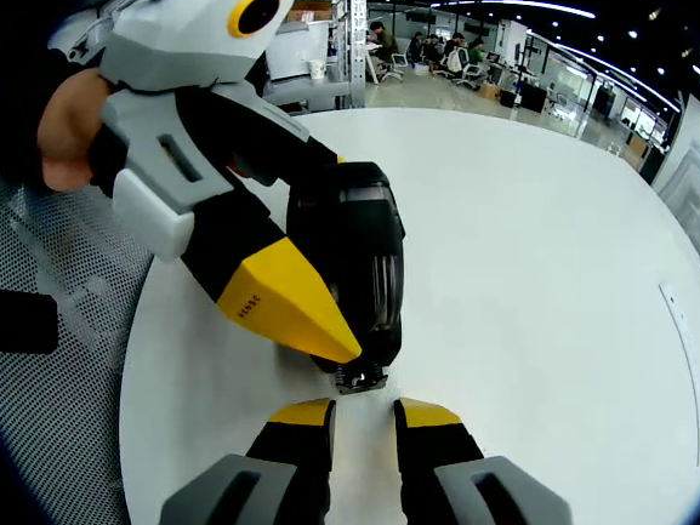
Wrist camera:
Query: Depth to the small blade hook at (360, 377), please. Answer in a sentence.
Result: The small blade hook at (360, 377) appears at a camera distance of 11.2 cm.
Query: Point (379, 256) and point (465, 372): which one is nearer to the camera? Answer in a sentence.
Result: In the comparison between point (379, 256) and point (465, 372), the closer to the camera is point (379, 256).
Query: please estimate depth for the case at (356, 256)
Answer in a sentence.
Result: The case at (356, 256) sits 8.5 cm from the camera.
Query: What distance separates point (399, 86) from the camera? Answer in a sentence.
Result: Seen from the camera, point (399, 86) lies at a depth of 336.4 cm.
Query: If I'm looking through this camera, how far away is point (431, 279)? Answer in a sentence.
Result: Point (431, 279) sits 16.5 cm from the camera.
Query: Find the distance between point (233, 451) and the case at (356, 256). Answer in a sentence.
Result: distance from point (233, 451) to the case at (356, 256) is roughly 12.2 cm
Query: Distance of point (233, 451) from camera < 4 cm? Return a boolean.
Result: False
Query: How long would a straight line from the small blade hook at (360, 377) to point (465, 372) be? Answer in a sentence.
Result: The 3D distance between the small blade hook at (360, 377) and point (465, 372) comes to 6.1 cm.
